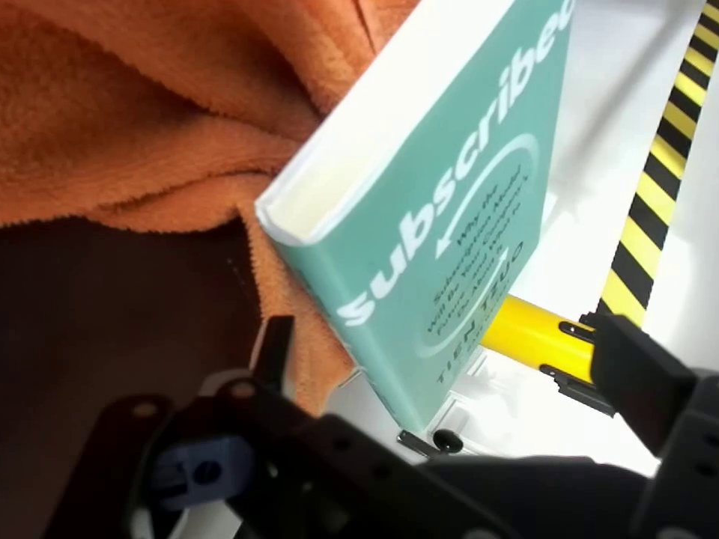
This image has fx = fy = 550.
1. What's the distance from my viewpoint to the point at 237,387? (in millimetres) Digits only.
113
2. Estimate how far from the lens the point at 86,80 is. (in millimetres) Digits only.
130
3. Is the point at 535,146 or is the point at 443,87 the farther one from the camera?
point at 535,146
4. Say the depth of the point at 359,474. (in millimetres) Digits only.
84
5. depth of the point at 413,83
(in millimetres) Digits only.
156
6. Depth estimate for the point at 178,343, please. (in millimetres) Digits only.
187
